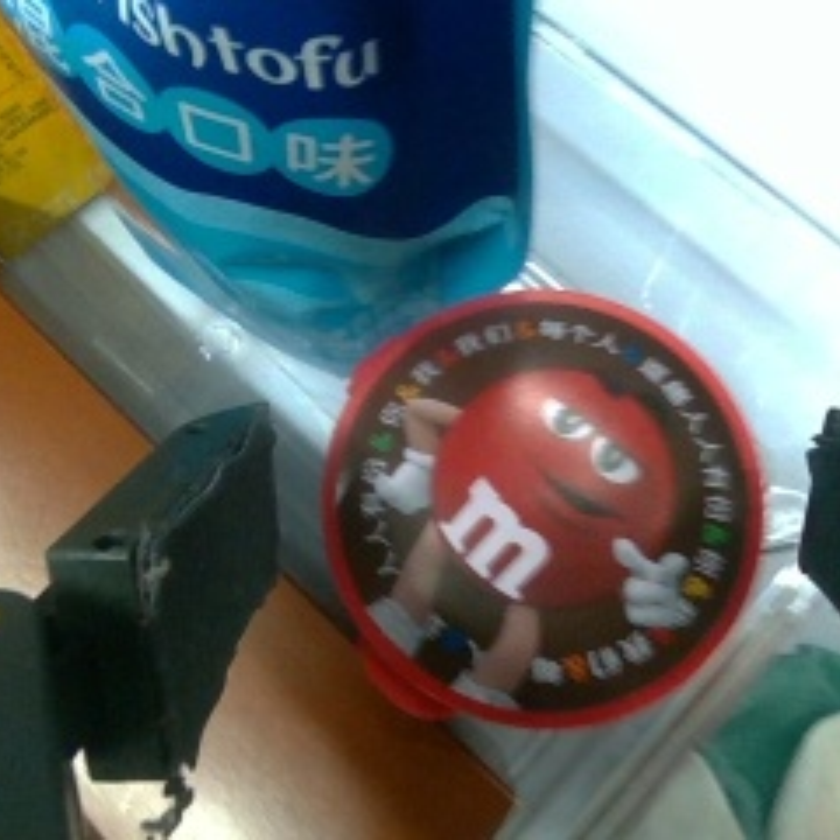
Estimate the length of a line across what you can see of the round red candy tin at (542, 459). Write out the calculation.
Physical size ≈ 4.9 cm
Opposite edges: (542, 292), (542, 726)
Size in the image = 726 − 292 = 434 px
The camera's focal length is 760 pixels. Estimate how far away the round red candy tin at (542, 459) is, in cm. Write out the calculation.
Distance = focal length × physical size / size in the image = 760 × 4.9 / 434 = 8.6 cm
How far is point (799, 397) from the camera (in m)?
0.20
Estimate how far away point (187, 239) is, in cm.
13.8
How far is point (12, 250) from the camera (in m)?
0.20
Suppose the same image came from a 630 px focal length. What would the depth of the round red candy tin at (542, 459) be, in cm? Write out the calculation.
Distance = focal length × physical size / size in the image = 630 × 4.9 / 434 = 7.1 cm
